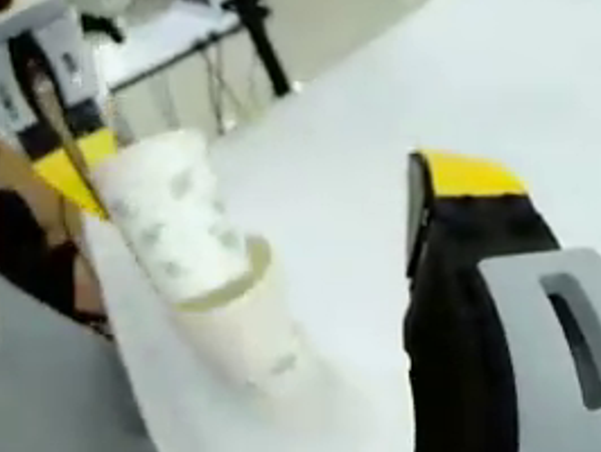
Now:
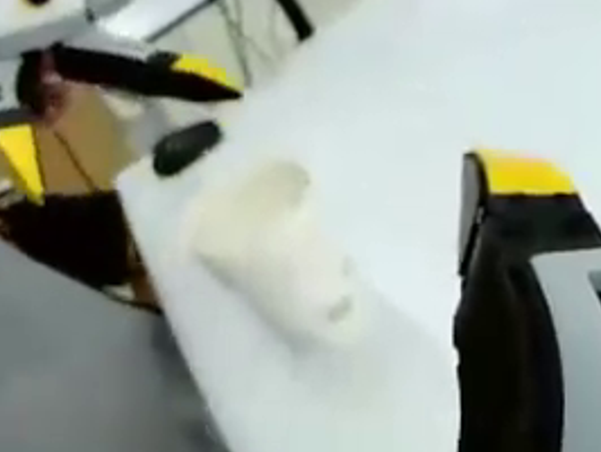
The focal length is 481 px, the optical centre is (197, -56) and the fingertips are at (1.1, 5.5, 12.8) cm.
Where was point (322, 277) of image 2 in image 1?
[267, 334]
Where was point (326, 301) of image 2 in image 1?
[270, 356]
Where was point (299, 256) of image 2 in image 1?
[247, 312]
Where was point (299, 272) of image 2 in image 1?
[245, 327]
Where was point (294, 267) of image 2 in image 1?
[241, 322]
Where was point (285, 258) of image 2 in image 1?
[234, 313]
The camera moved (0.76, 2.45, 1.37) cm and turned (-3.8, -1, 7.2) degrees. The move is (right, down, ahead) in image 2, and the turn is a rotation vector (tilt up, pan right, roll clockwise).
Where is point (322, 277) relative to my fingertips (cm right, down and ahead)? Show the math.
Same point in image 1: (267, 334)
Lens distortion: too large to triangulate
Depth by eye ≈ 18.6 cm
Right of the camera ≈ 6.1 cm
Down from the camera ≈ 16.2 cm
From the fingertips = (right, down, depth) − fingertips = (6.1, 16.2, 18.6) − (1.1, 5.5, 12.8) = (5.0, 10.7, 5.8) cm
If I closed now, would that point be between the fingertips? no
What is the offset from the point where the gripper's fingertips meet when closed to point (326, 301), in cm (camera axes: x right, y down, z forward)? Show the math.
Same point in image 1: (270, 356)
Lens distortion: too large to triangulate
Depth by eye ≈ 18.6 cm
Right of the camera ≈ 6.5 cm
Down from the camera ≈ 18.0 cm
From the fingertips = (right, down, depth) − fingertips = (6.5, 18.0, 18.6) − (1.1, 5.5, 12.8) = (5.4, 12.5, 5.8) cm
If I closed now, would that point be between the fingertips? no
